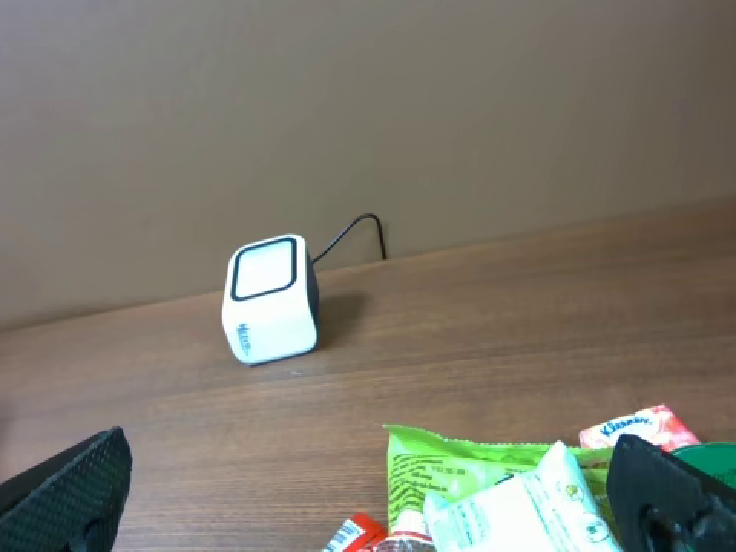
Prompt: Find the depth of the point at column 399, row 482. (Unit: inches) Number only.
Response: 10.4

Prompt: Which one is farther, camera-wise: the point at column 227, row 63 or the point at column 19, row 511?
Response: point at column 227, row 63

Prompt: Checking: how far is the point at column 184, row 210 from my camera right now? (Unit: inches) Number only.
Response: 25.8

